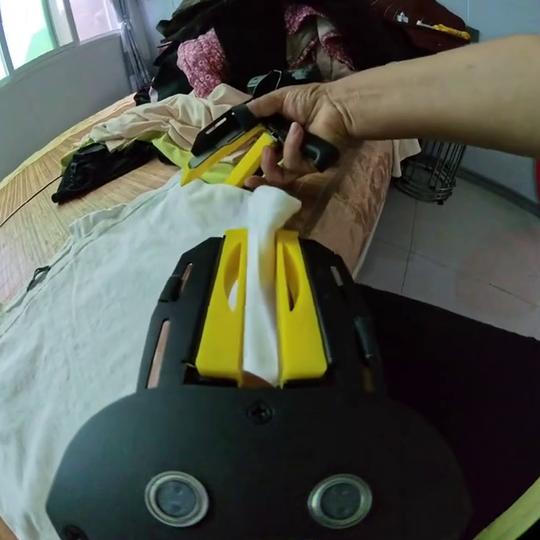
<question>Quick check: how far is point x=84, y=391 from point x=222, y=366? I need it in m.</question>
<answer>0.218 m.</answer>
<question>Now determine: point x=102, y=331 or point x=222, y=366, which is farther from the camera?</question>
<answer>Point x=102, y=331.</answer>
<question>Answer this for the image: point x=109, y=133 closer to the camera than point x=84, y=391?</question>
<answer>No.</answer>
<question>Which object has the greater depth, point x=302, y=123 or point x=213, y=251?</question>
<answer>Point x=302, y=123.</answer>
<question>How far is point x=102, y=331 to point x=213, y=251? I need it in m.</question>
<answer>0.200 m.</answer>
<question>what's the real distance point x=136, y=182 to point x=302, y=123
I need it in m.</question>
<answer>0.359 m.</answer>
